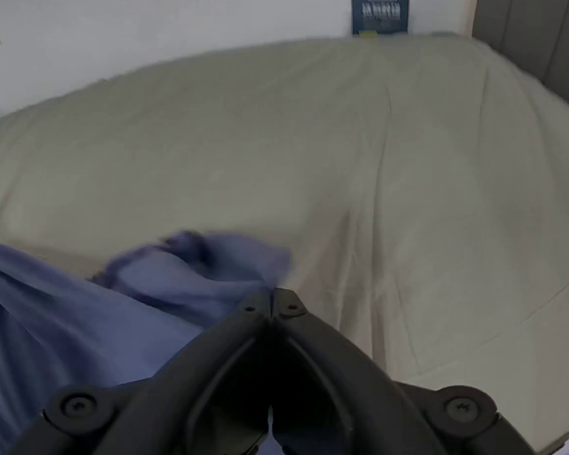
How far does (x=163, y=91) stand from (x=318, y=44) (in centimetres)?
38.2

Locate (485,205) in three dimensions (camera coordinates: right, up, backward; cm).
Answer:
(24.0, 1.5, -28.0)

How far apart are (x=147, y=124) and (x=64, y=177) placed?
0.185 meters

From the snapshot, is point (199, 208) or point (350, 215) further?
point (199, 208)

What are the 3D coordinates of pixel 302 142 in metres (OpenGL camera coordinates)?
(0.026, 0.115, -0.370)

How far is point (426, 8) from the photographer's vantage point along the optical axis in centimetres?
56.8

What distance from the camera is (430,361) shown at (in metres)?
0.219

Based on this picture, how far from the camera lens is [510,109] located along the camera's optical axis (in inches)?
13.62

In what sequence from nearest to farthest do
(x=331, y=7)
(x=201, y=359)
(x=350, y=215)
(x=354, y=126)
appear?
1. (x=201, y=359)
2. (x=350, y=215)
3. (x=354, y=126)
4. (x=331, y=7)

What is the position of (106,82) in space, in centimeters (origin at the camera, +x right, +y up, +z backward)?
(-50.4, 38.7, -60.6)

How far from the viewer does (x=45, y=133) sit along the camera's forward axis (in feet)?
1.640

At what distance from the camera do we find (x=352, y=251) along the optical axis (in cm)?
28.2

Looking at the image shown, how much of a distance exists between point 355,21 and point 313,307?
0.753 metres

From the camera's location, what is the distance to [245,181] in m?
0.346

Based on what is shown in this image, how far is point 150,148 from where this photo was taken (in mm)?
405

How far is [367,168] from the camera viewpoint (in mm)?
332

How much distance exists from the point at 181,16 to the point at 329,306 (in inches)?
30.42

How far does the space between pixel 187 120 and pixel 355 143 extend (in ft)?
0.921

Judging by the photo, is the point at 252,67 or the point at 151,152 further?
the point at 252,67

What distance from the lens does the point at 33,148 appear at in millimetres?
471

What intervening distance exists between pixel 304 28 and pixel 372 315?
732 mm

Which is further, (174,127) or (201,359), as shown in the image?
(174,127)

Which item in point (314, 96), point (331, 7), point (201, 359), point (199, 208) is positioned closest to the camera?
point (201, 359)
